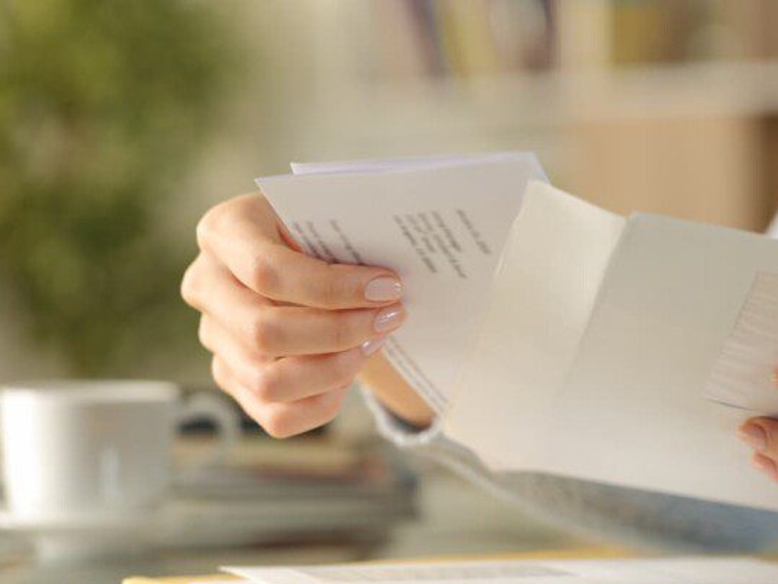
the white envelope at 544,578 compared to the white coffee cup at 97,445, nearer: The white envelope
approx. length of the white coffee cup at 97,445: 4.3 in
